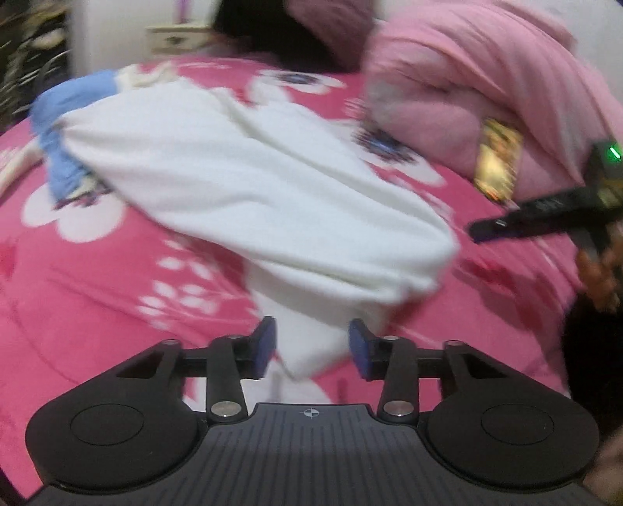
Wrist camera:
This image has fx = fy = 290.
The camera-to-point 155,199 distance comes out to 24.6 cm.
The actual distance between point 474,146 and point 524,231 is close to 30.9 cm.
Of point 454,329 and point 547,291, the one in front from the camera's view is point 454,329.
